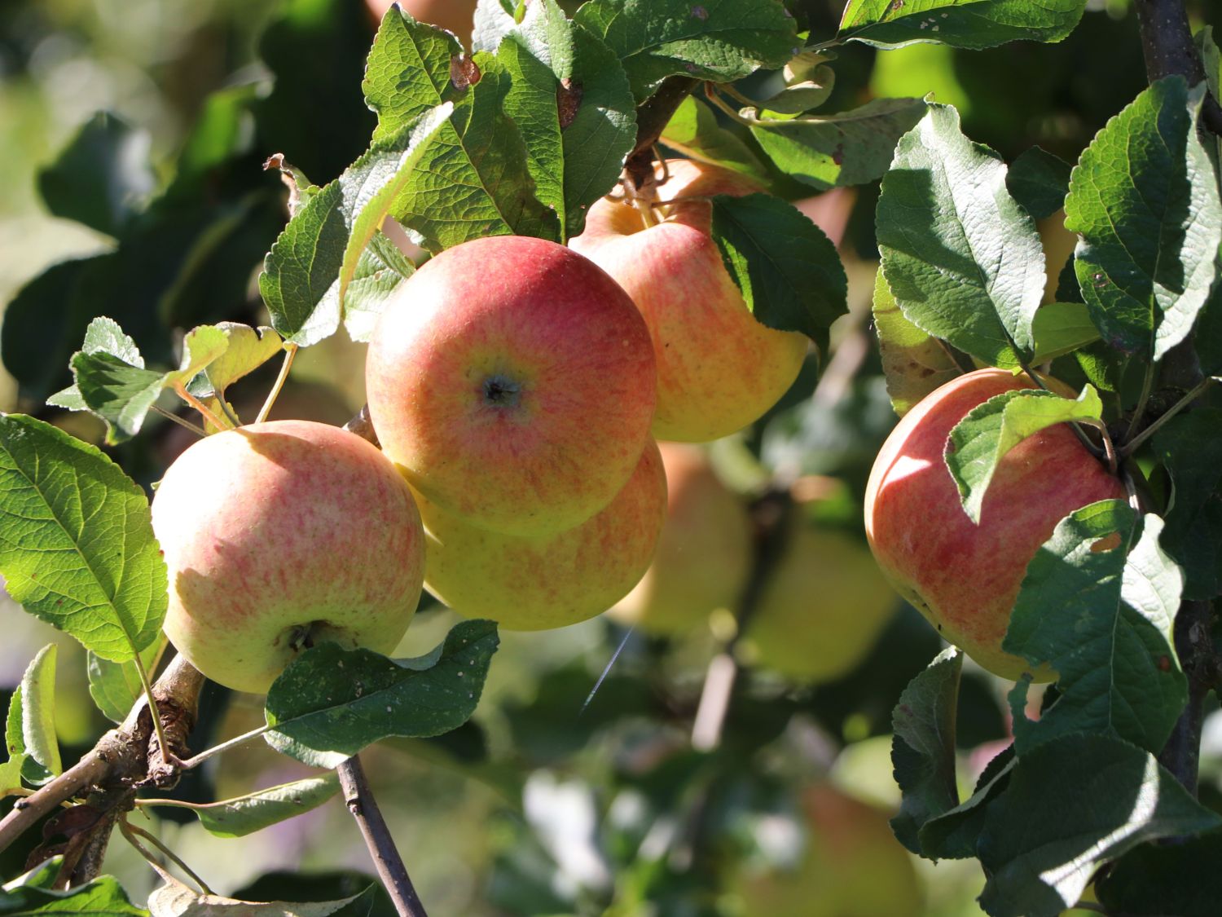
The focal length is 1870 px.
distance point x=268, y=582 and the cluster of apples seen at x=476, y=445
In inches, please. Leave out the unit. 2.4
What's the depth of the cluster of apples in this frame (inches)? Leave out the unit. 18.4
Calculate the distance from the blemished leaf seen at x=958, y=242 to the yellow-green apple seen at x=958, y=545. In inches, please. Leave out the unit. 3.0
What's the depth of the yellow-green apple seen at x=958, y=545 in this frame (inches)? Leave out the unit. 18.8
